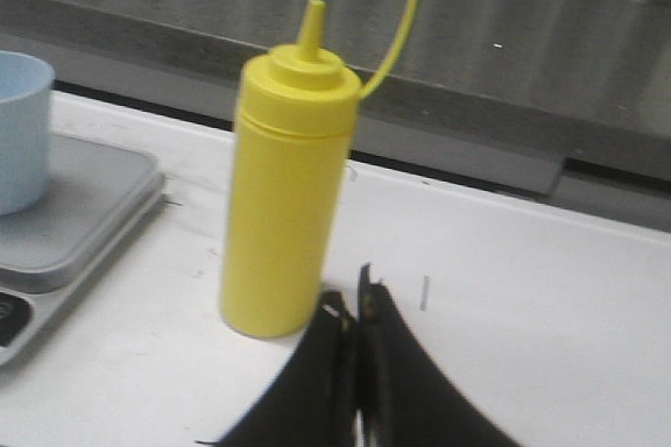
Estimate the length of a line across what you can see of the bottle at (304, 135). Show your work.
Actual span ~ 6.0 cm
Edge pixels: (237, 110), (349, 152)
Apparent span = sqrt((349 - 237)**2 + (152 - 110)**2) = 120 px
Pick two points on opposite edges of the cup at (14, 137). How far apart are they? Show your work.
Actual span ~ 9.8 cm
Edge pixels: (14, 52), (14, 212)
Apparent span = 212 - 52 = 160 px
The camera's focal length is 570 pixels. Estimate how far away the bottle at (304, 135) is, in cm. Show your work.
Depth = focal length * actual span / apparent span = 570 * 6.0 / 120 = 28.5 cm
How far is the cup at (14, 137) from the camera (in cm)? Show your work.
Depth = focal length * actual span / apparent span = 570 * 9.8 / 160 = 34.9 cm
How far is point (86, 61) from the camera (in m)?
0.569
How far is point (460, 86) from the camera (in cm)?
51.4
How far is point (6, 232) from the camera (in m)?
0.342
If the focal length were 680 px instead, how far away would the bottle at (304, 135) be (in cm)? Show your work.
Depth = focal length * actual span / apparent span = 680 * 6.0 / 120 = 34.0 cm
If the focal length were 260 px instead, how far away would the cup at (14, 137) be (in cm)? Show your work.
Depth = focal length * actual span / apparent span = 260 * 9.8 / 160 = 15.9 cm
